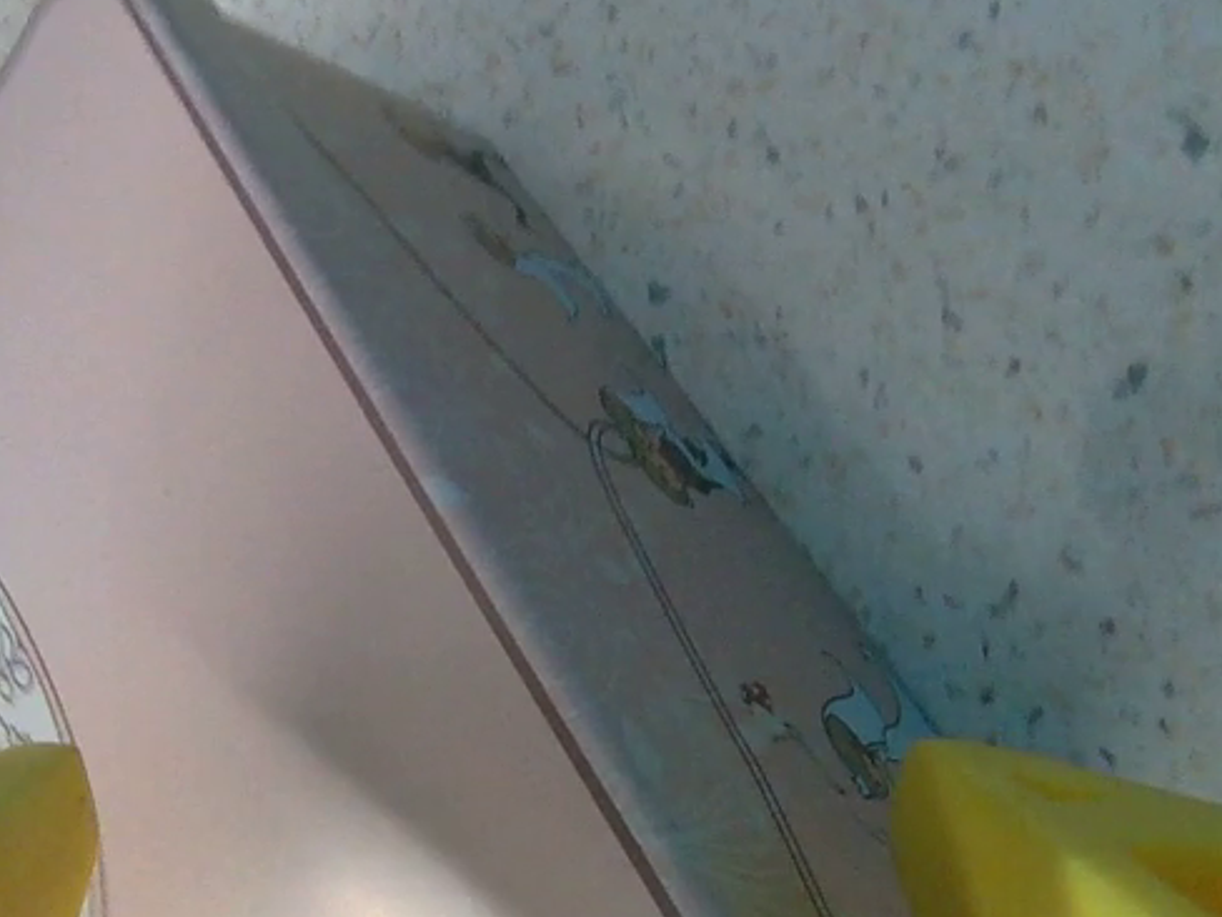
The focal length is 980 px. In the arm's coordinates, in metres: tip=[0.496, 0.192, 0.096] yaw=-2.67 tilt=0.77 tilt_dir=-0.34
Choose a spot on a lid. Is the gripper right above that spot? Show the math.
Lid: pixel (169, 569)
Spot straight below the gripper: (489, 790)
Gap right in the image ≈ -0.042 m
Gap up in the image ≈ 0.020 m
Image right, in the arm's axes = (cos(yaw), sin(yaw)) = (cos(-2.67), sin(-2.67)) = (-0.891, -0.454)
Image up, in the arm's axes = (-sin(yaw), cos(yaw)) = (0.454, -0.891)
Move = gap right * image right + gap up * image up = -0.042 * (-0.891, -0.454) + 0.020 * (0.454, -0.891) = (0.047, 0.001) m
Target = tip + move = (0.496, 0.192) + (0.047, 0.001) = (0.543, 0.193) m
Length of the move = sqrt(0.047^2 + 0.001^2) = 0.047 m
Lined up (within 0.02 m)? 0.047 >= 0.02, so no
